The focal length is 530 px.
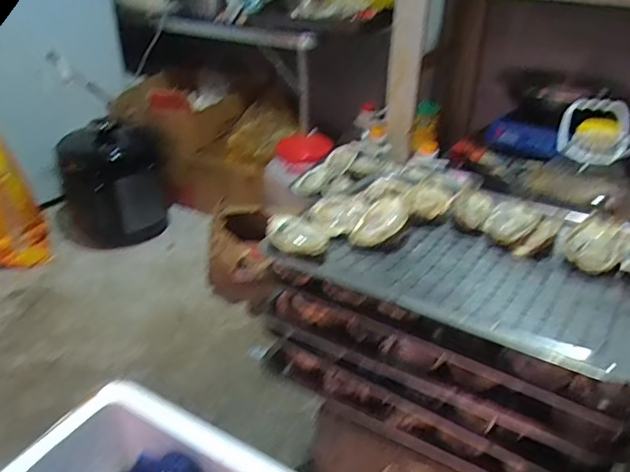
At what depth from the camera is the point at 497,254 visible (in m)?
0.59

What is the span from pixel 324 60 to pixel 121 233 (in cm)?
81.8

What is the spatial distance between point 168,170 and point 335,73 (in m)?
0.63

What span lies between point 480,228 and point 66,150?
110.4 centimetres

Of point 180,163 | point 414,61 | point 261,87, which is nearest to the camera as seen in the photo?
point 414,61

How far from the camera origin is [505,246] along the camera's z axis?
59.5 cm

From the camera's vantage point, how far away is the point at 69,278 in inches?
56.28

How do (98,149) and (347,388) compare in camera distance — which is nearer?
(347,388)

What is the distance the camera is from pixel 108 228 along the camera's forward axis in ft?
4.90

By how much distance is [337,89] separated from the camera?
5.967 feet

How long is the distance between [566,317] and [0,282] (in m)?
1.40

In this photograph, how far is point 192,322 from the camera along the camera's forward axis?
1.27 metres

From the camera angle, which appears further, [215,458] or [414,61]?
[414,61]

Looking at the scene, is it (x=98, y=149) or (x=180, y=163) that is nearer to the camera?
(x=98, y=149)

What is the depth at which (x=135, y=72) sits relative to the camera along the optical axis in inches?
72.66

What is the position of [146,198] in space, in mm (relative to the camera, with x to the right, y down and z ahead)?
(-486, -108, 1518)

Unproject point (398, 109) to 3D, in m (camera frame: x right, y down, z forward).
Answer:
(0.227, -0.345, 1.433)

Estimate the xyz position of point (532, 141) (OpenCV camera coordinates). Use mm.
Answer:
(548, -237, 1318)

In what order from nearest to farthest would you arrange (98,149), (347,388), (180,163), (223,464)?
(347,388), (223,464), (98,149), (180,163)

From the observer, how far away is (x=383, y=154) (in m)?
1.30

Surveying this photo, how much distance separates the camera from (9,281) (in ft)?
4.58

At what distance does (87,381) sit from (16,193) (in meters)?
0.59

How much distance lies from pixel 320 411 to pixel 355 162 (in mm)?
740
